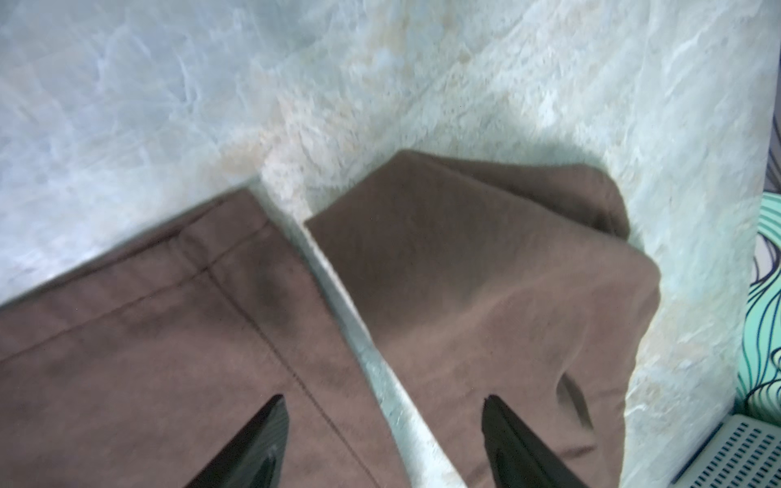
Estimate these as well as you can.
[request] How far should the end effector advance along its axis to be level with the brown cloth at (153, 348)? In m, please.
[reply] 0.014m
